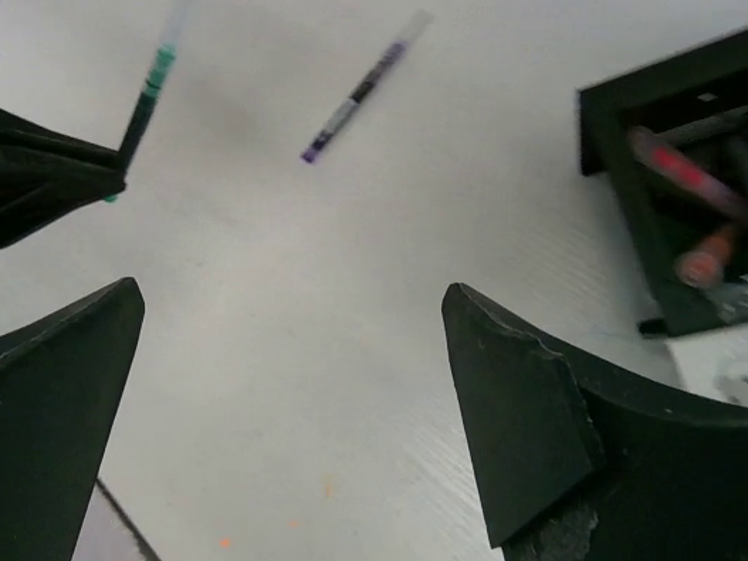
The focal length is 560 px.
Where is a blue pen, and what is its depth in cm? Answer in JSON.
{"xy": [420, 20], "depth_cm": 41.4}
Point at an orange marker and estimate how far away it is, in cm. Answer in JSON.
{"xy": [699, 266], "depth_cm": 20.3}
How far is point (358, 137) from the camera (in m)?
0.420
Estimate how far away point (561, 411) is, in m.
0.081
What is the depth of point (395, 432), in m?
0.373
